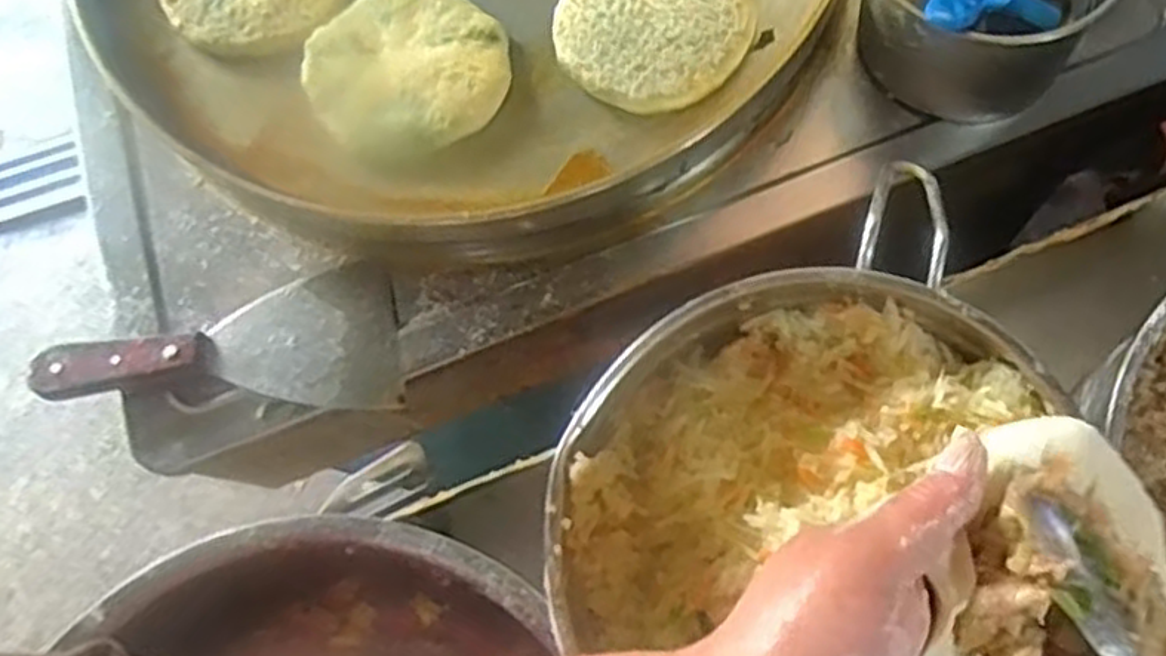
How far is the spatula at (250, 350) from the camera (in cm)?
56.7
